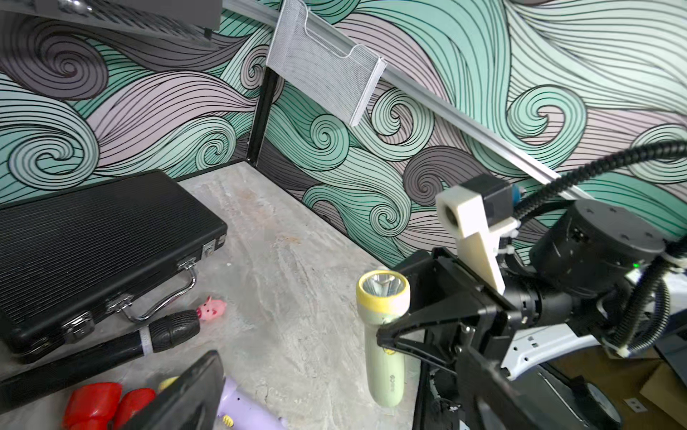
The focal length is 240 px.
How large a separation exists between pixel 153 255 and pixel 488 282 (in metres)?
0.455

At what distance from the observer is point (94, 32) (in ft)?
1.185

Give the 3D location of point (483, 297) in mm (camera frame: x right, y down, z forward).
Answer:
(113, 58, 189)

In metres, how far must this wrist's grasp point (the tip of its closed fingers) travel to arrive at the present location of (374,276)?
0.127

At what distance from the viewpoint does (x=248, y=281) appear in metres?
0.494

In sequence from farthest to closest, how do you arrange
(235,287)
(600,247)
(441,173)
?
(441,173), (235,287), (600,247)

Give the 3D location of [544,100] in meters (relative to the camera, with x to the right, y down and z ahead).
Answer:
(0.432, -0.235, 0.505)

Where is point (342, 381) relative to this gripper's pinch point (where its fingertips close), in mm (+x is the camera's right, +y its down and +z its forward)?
(7, 225, 343)

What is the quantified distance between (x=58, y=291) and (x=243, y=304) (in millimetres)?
240

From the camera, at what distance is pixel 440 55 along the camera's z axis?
544mm

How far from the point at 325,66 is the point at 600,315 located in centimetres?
61.2

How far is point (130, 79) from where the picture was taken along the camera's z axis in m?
0.432

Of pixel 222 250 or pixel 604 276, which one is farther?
pixel 222 250

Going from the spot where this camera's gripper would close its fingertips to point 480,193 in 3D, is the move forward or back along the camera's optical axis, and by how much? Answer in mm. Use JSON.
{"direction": "forward", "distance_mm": 82}

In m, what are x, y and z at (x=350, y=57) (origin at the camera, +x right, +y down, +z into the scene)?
(0.026, -0.342, 0.544)

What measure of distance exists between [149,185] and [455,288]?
1.808 feet

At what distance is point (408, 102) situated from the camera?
1.980 ft

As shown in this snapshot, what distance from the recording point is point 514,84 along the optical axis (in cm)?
51.4

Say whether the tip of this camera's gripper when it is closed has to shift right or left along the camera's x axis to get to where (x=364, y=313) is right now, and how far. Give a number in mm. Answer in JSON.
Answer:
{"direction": "right", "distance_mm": 20}

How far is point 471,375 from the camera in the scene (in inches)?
3.30

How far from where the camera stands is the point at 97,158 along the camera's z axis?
0.456 meters

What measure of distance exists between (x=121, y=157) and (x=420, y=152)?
68.1 cm

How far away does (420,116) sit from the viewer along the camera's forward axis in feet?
1.990

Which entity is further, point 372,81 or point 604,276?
point 372,81

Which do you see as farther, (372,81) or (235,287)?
(372,81)

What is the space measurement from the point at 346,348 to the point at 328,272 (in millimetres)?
174

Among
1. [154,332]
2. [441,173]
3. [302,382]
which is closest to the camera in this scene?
[154,332]
